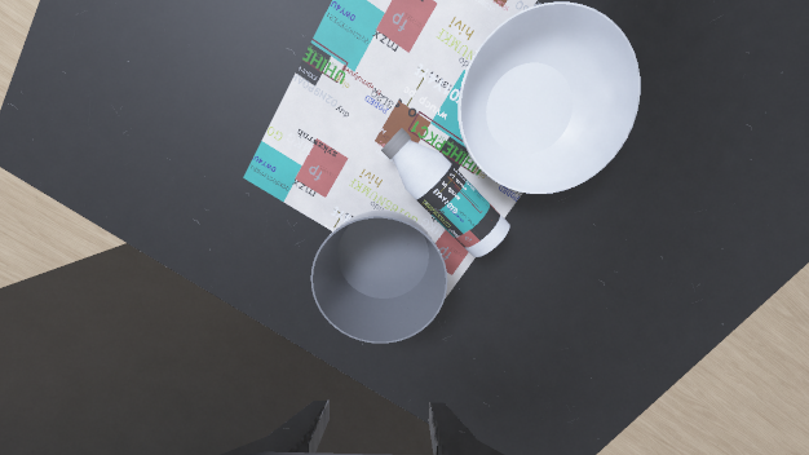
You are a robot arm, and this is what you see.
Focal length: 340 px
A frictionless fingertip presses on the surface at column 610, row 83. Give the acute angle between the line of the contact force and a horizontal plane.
36°.
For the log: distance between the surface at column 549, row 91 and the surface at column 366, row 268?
27 cm.
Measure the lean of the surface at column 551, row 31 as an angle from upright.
43°.
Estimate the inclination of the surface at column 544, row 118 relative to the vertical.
90°.
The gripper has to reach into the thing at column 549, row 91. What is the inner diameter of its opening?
15 cm.
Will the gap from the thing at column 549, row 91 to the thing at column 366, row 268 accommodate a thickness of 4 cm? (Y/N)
Y.
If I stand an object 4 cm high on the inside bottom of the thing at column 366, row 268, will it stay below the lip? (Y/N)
Y.
